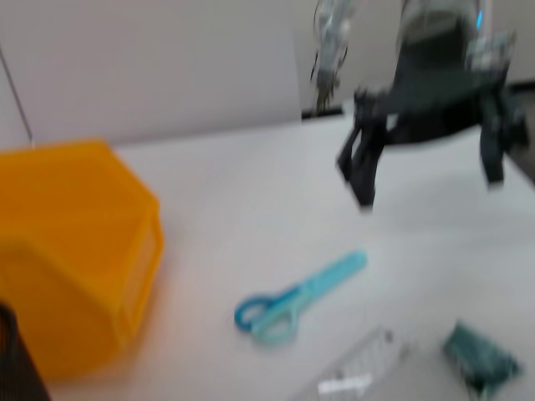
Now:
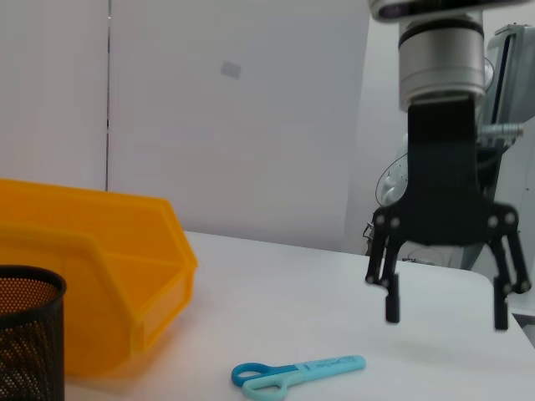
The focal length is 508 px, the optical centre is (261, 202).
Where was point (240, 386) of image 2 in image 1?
[247, 329]
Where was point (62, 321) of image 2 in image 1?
[26, 358]
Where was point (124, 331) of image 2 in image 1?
[103, 323]
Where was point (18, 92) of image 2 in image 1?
out of view
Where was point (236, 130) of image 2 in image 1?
[149, 15]
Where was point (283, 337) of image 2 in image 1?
[274, 251]
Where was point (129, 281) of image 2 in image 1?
[89, 244]
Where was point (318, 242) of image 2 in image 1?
[274, 119]
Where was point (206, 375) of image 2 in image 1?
[207, 326]
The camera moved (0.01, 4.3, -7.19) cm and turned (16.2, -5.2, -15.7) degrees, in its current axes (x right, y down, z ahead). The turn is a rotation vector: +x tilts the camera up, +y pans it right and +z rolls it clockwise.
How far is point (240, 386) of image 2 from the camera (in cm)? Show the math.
Same point in image 1: (247, 329)
Lens distortion: small
Without the rotation = (247, 329) rotated by (-16.2, 5.2, 15.7) degrees = (235, 492)
Disparity in y = 492 - 386 = 106 px
Pixels from centre = 492 - 202 = 290 px
Depth = (focal length * move down - pixels from centre * move ahead) / disparity = (508 * 4.3 - 290 * (-7.19)) / 106 = (2184.4 - (-2085.1)) / 106 = 4269.5 / 106 = 40.3 cm
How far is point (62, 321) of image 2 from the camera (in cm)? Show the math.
Same point in image 1: (26, 358)
Lens distortion: small
Without the rotation = (26, 358) rotated by (-16.2, 5.2, 15.7) degrees = (0, 449)
Disparity in y = 449 - 321 = 128 px
Pixels from centre = 449 - 202 = 247 px
Depth = (focal length * move down - pixels from centre * move ahead) / disparity = (508 * 4.3 - 247 * (-7.19)) / 128 = (2184.4 - (-1775.93)) / 128 = 3960.33 / 128 = 30.9 cm
